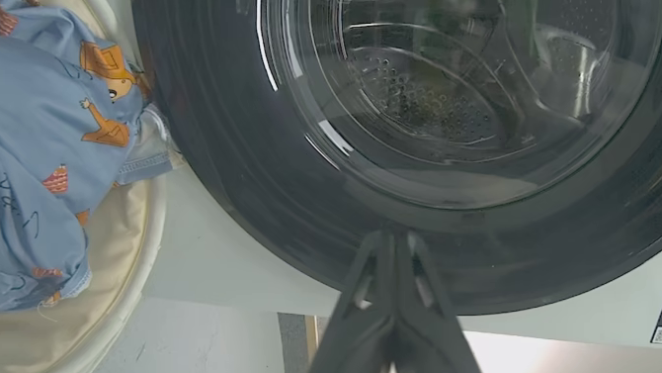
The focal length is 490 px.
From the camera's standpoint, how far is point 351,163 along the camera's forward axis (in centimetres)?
45.8

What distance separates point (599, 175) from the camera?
0.375 metres

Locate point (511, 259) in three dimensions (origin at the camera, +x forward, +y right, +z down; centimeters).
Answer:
(40.3, 15.6, 6.4)

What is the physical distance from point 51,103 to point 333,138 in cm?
21.6

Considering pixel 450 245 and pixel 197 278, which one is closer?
pixel 450 245

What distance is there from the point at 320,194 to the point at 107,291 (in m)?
0.192

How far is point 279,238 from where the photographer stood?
459 mm

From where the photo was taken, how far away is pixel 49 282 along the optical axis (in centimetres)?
36.5

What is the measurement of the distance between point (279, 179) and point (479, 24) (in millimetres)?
219

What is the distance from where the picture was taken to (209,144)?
1.436 ft

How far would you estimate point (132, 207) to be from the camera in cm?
47.4

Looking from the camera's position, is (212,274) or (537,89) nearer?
(537,89)

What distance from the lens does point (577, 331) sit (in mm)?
438

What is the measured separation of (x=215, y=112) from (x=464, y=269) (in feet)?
0.823

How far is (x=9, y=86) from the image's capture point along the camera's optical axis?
0.323 m

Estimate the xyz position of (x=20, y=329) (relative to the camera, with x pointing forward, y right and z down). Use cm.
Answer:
(38.6, -22.6, 10.5)

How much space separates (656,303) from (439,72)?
30.2 cm

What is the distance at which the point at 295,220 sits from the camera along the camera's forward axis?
45.3cm

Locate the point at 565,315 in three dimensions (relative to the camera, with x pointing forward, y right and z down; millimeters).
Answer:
(436, 224, 124)

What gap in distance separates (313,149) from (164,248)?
0.228 meters

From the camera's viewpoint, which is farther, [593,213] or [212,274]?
[212,274]
